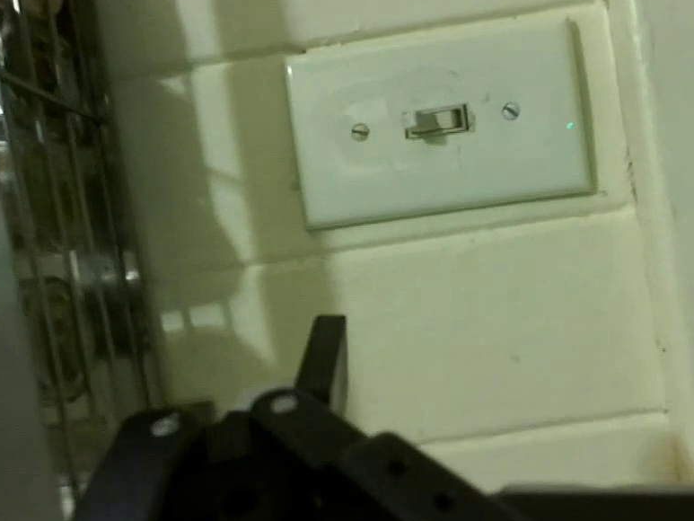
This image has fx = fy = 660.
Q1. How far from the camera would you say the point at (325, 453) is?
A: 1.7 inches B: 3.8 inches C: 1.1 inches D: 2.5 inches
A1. B

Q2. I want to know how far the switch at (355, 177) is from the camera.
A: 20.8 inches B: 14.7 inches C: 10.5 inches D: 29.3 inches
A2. C

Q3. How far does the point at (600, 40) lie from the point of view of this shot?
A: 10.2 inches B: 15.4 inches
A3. A

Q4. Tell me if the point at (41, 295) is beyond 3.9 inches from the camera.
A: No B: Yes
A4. B

